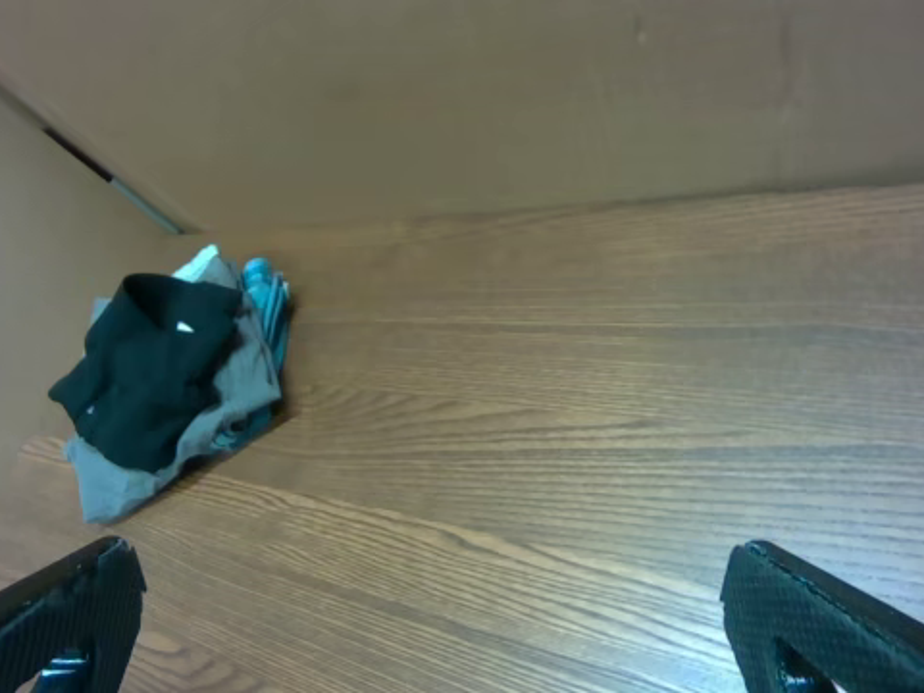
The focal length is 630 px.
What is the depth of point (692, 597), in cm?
42.9
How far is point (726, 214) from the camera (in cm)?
60.2
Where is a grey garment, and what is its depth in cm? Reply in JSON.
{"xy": [114, 487], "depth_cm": 68.0}
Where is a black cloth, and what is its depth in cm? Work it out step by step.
Position in the image: (135, 391)
Endpoints: (94, 447), (210, 284)
Apparent size = √((210 - 94)² + (447 - 284)²) = 200 px
Physical size ≈ 21.4 cm
Depth = focal length · physical size / apparent size = 630 · 21.4 / 200 = 67.4 cm
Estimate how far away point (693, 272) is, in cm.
58.0
